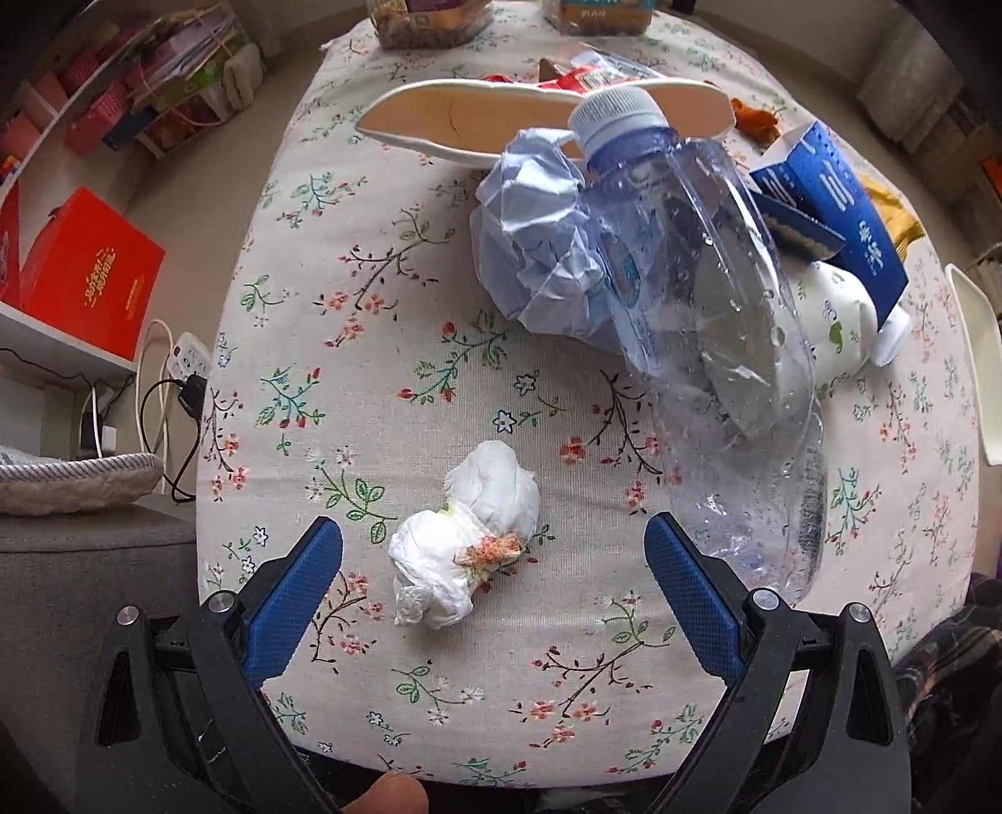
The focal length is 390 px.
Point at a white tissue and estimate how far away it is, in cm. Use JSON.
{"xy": [443, 552], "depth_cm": 12.1}
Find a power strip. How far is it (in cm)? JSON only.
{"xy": [189, 357], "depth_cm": 44.1}
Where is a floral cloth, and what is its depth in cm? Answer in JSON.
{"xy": [367, 363], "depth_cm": 16.1}
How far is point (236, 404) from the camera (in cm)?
16.4
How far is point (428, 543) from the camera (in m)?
0.121
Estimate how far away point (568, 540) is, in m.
0.142
